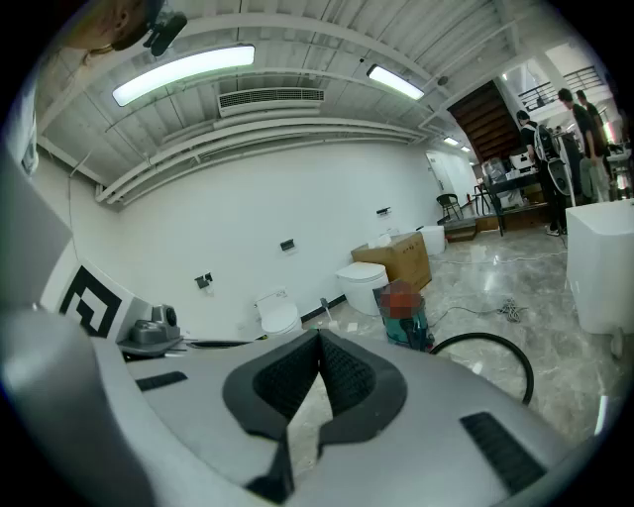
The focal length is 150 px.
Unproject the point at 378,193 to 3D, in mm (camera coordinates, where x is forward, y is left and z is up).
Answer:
(2506, -1089, 1104)

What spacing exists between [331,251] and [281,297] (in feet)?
3.135

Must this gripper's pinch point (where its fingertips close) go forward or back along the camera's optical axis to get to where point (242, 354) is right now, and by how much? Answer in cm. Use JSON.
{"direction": "back", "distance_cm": 4.3}

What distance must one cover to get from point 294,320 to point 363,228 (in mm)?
1767

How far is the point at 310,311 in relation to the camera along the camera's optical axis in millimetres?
1989

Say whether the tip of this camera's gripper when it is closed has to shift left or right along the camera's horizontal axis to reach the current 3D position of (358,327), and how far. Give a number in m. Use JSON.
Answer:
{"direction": "right", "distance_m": 0.407}

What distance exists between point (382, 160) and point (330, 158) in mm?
1232

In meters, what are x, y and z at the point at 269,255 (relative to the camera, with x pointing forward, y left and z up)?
(1.846, 0.621, -0.022)

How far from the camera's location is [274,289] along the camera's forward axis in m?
1.599

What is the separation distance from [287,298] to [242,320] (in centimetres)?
72.3

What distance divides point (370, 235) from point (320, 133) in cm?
190.0

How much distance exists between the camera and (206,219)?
1.593m

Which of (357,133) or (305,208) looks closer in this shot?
(305,208)

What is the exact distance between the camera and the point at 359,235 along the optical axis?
2300mm

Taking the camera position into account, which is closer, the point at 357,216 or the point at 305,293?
the point at 305,293

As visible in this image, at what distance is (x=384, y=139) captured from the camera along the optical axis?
2494mm

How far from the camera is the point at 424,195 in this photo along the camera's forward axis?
3.038 meters

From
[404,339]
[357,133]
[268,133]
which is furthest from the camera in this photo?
[357,133]

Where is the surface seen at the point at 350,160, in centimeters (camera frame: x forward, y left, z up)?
(234.5, -54.6, 163.6)

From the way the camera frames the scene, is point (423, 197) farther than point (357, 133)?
Yes

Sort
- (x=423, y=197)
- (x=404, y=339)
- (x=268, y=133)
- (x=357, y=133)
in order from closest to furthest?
(x=404, y=339), (x=268, y=133), (x=357, y=133), (x=423, y=197)

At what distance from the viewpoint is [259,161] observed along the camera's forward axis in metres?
1.843

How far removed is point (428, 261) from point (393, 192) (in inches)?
66.32

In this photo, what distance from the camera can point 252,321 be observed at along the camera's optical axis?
1.722 meters

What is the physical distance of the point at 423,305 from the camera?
2.798 ft

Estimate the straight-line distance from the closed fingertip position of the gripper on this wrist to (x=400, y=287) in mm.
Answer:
1060

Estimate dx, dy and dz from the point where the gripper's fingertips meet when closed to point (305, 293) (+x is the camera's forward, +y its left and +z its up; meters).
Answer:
(1.871, 0.173, -0.479)
